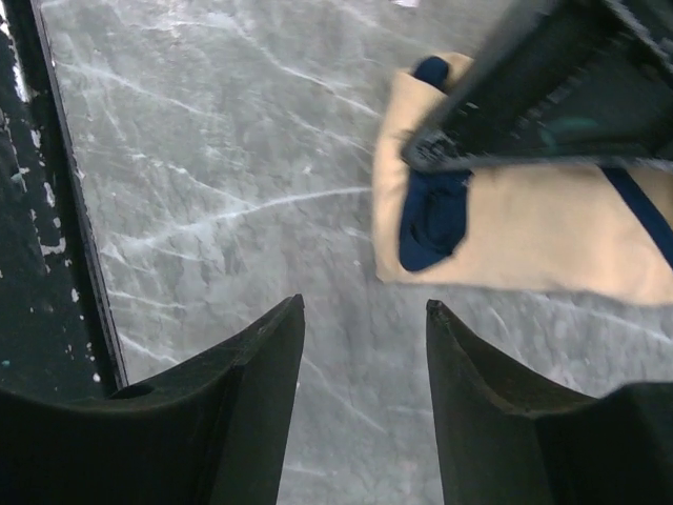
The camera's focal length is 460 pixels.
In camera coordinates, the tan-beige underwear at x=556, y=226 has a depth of 180 millimetres.
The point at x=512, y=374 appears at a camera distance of 82 millimetres.
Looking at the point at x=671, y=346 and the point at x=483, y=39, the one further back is the point at x=671, y=346.
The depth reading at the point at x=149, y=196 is 190 millimetres.
